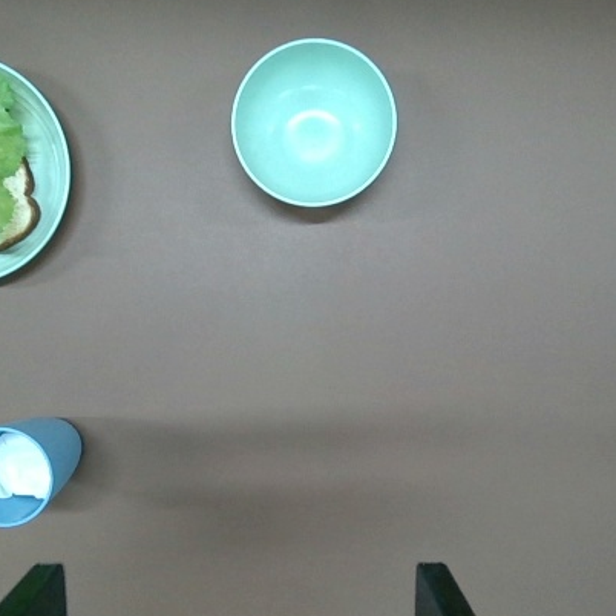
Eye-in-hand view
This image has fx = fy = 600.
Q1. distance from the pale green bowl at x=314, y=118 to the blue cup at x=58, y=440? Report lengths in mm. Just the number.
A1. 361

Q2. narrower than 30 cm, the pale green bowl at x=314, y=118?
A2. yes

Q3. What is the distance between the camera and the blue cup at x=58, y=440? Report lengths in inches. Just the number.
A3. 20.0

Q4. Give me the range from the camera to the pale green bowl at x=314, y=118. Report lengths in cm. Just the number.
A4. 53.0

